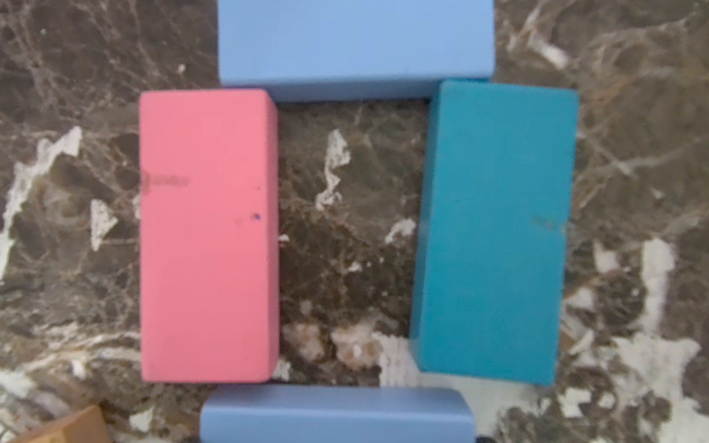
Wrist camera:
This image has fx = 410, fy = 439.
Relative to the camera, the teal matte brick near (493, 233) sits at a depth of 9.0 cm.
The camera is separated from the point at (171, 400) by 10.3 cm.
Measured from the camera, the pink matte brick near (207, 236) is 8.9 cm away.
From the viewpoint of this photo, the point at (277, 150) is 10.1 cm away.
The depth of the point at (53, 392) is 10.2 cm.
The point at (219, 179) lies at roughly 8.9 cm from the camera.
